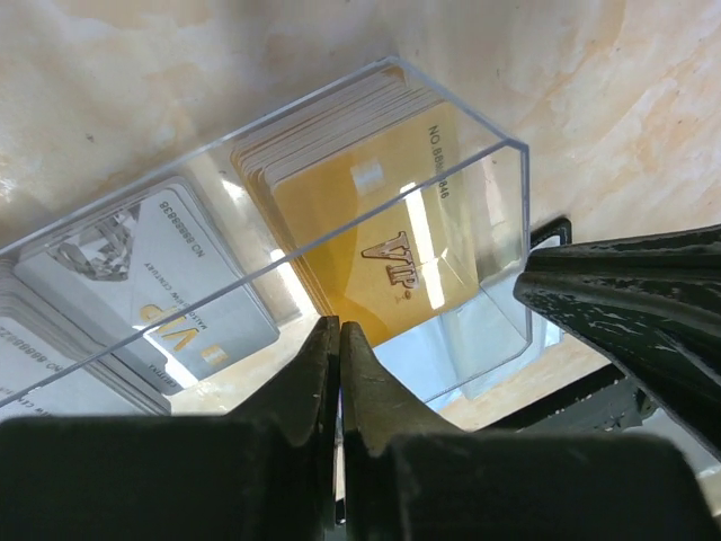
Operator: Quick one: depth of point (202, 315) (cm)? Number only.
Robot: 18.1
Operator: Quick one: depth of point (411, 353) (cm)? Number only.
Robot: 25.4
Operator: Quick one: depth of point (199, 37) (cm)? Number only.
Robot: 12.7
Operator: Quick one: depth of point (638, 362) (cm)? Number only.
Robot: 11.8
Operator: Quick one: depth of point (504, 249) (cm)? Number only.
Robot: 22.6
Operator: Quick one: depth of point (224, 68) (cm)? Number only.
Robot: 13.5
